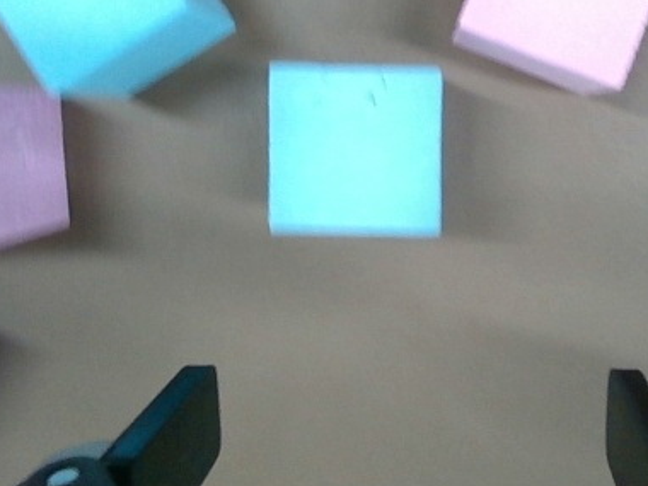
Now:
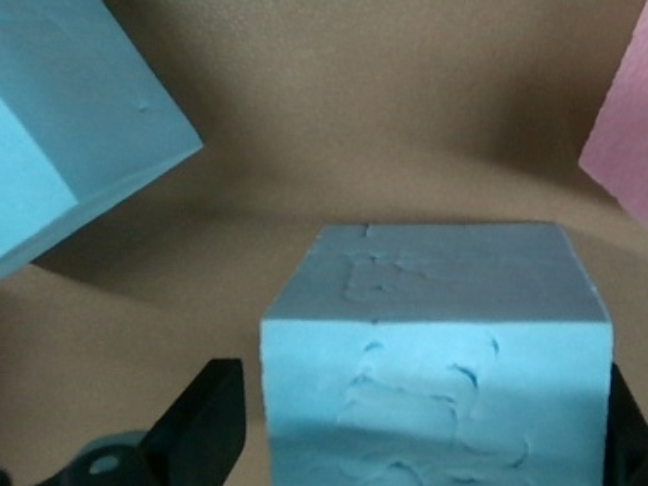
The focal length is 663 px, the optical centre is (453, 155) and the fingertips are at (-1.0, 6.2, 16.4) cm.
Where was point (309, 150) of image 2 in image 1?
[299, 33]
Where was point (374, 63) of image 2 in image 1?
out of view
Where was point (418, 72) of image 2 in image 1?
out of view
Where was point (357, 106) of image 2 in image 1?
[327, 8]
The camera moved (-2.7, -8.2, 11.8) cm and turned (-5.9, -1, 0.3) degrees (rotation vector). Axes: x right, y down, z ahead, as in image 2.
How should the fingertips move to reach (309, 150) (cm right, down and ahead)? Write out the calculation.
Match in image 1: (299, 33)
Lens distortion: small
Without the rotation = (299, 33) rotated by (5.9, 1, -0.3) degrees = (307, -38)
Parallax in y = -38 - 150 = -188 px
Pixels from centre = -38 - 155 = -193 px
Depth = (focal length × move down - pixels from centre × move ahead) / parallax = (663 × (-8.2) - (-193) × 11.8) / (-188) = (-5436.6 - (-2277.4)) / (-188) = -3159.2 / (-188) = 16.8 cm
Right of the camera = (x - centre x) × depth / focal length = (309 - 453) × 16.8 / 663 = -3.6 cm
Down from the camera = (y - centre y) × depth / focal length = (150 - 155) × 16.8 / 663 = -0.1 cm
Offset = (right, down, depth) - fingertips = (-3.6, -0.1, 16.8) - (-1.0, 6.2, 16.4) = (-2.6, -6.3, 0.4) cm
Would closing now pinch that exact spot? no
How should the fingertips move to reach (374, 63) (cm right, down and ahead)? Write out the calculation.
Match in image 1: out of view, so can't triangulate
Estimated depth ≈ 16.5 cm
Right of the camera = (x - centre x) × depth / focal length = (374 - 453) × 16.5 / 663 = -2.0 cm
Down from the camera = (y - centre y) × depth / focal length = (63 - 155) × 16.5 / 663 = -2.3 cm
Offset = (right, down, depth) - fingertips = (-2.0, -2.3, 16.5) - (-1.0, 6.2, 16.4) = (-1.0, -8.5, 0.1) cm
Would closing now pinch that exact spot? no
